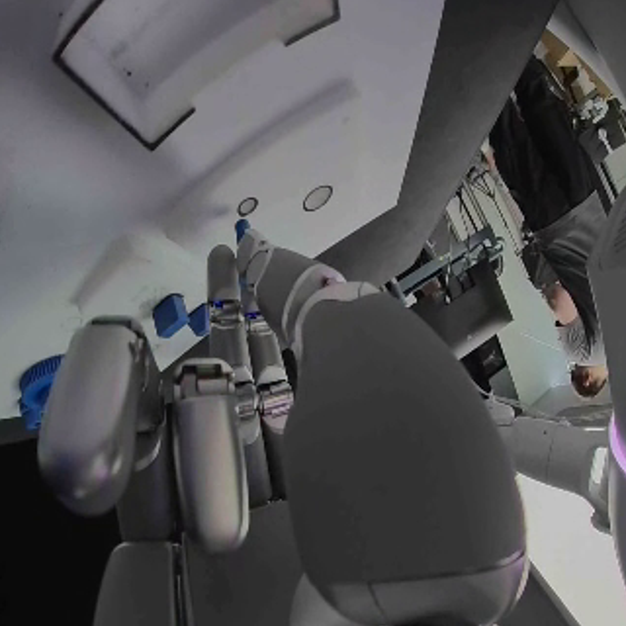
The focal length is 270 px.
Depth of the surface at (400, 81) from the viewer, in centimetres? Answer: Roughly 12.1 centimetres
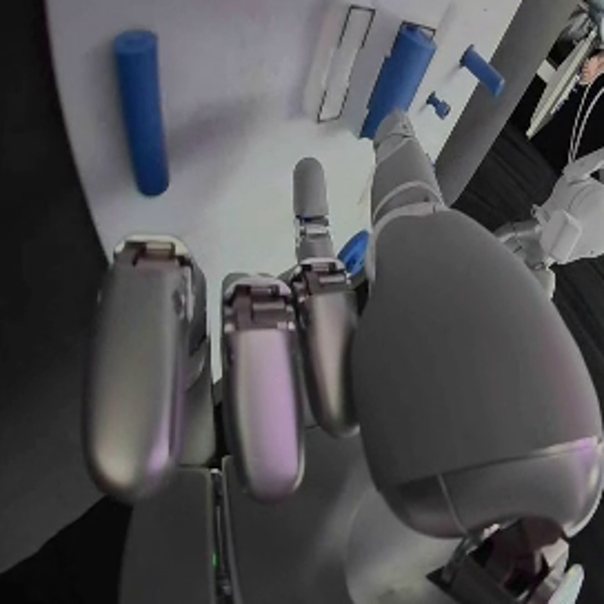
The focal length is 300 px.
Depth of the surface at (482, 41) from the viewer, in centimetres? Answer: Roughly 20.8 centimetres
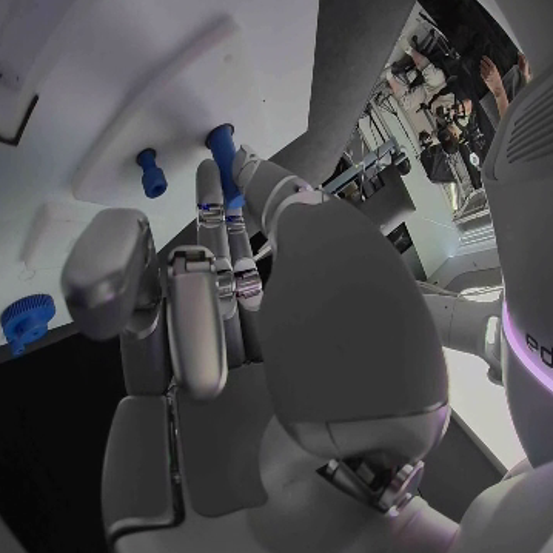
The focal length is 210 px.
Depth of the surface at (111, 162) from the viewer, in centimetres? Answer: Roughly 8.2 centimetres
